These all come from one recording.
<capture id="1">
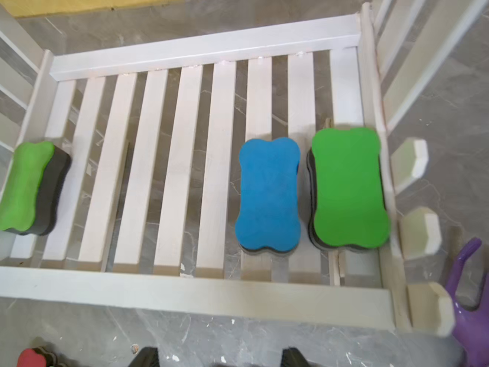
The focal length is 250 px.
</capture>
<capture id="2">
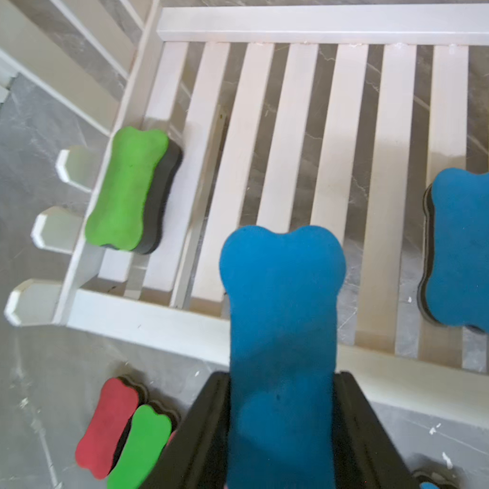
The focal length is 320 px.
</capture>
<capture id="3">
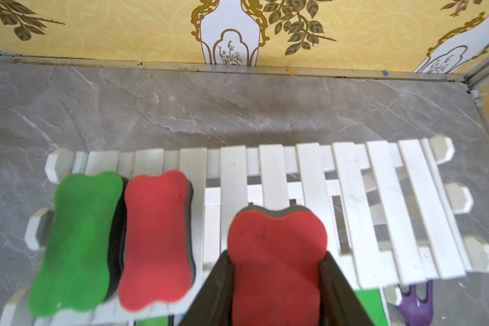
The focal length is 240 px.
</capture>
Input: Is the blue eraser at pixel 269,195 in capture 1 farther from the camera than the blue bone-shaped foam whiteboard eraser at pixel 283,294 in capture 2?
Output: yes
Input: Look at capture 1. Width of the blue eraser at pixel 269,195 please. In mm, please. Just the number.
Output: 35
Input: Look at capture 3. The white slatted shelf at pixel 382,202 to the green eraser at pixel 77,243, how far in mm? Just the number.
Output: 206
